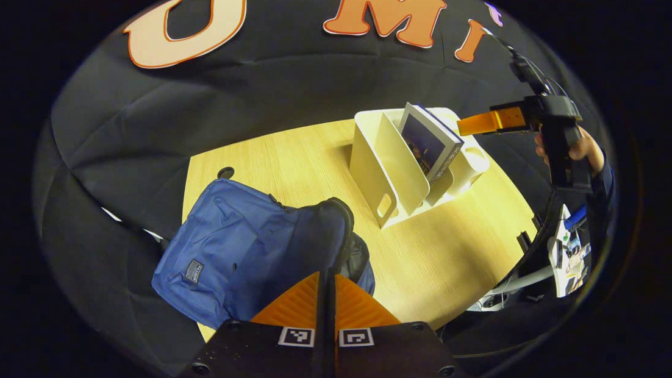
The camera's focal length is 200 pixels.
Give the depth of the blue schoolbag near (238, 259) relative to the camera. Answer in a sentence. The picture puts the blue schoolbag near (238, 259) at a depth of 29cm.
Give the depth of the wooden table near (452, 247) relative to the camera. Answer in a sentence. The picture puts the wooden table near (452, 247) at a depth of 43cm.
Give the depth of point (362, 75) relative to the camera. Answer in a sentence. The picture puts point (362, 75) at a depth of 50cm.
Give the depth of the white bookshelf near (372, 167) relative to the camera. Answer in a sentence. The picture puts the white bookshelf near (372, 167) at a depth of 42cm.
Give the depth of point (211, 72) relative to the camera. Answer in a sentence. The picture puts point (211, 72) at a depth of 31cm.
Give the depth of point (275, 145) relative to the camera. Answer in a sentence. The picture puts point (275, 145) at a depth of 62cm.
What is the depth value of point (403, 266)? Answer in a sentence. Along the camera's viewing axis, point (403, 266) is 40cm out.
